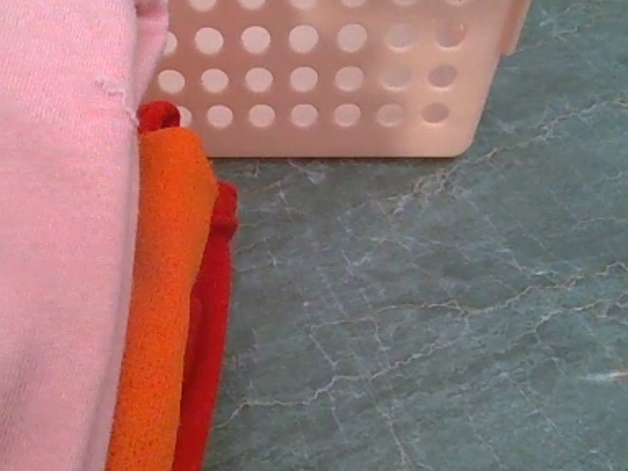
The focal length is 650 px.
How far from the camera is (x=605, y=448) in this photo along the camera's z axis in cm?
17.2

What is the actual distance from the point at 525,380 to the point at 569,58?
159 millimetres

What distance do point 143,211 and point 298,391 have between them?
0.085 m

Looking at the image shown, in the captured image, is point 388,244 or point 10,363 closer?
point 10,363

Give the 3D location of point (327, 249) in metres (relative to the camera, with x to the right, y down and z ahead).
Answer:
(0.004, 0.005, 0.216)

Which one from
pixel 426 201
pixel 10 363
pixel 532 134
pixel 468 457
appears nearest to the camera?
pixel 10 363

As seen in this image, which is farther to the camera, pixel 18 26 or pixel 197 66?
pixel 197 66

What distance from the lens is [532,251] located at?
217 mm

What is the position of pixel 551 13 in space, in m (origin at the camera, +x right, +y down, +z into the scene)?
(0.105, -0.098, 0.309)

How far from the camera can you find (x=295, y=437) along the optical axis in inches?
6.77

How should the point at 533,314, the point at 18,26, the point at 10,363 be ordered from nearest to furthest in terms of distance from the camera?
the point at 10,363
the point at 18,26
the point at 533,314

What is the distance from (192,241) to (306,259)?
0.302ft

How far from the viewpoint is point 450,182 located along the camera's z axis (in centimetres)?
23.7

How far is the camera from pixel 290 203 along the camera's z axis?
23.0 centimetres

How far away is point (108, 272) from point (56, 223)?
0.036ft

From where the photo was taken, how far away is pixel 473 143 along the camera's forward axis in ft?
0.822

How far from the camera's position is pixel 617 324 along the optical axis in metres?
0.198

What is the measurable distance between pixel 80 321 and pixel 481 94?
165mm

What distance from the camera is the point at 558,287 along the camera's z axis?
207mm

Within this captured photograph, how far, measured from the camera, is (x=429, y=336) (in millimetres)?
194

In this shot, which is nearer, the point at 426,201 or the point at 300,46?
the point at 300,46

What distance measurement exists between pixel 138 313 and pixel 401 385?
0.323 ft

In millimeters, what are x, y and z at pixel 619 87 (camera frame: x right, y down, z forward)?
(119, -58, 273)
